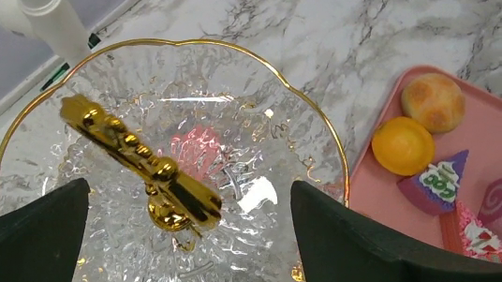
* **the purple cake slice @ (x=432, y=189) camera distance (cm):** 36
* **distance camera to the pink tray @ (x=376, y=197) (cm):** 39
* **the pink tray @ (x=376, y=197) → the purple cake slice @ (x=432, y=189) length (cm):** 5
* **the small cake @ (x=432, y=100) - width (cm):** 6
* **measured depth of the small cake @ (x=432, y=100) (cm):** 38
